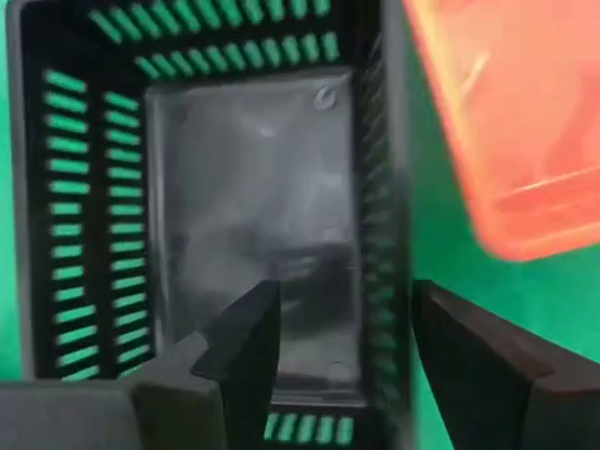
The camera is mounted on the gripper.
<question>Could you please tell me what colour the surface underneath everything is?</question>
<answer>The surface is green.</answer>
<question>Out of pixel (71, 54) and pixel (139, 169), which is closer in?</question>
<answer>pixel (71, 54)</answer>
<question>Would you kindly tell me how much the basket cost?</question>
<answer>I'm sorry, but I can't tell the basket's price from this photo.</answer>
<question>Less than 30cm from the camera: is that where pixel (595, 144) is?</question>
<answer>yes</answer>
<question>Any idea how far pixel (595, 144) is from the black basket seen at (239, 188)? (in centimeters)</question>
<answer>13.3</answer>
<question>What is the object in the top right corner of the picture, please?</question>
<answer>It looks like part of a smooth plastic tray or container with a rounded corner.</answer>
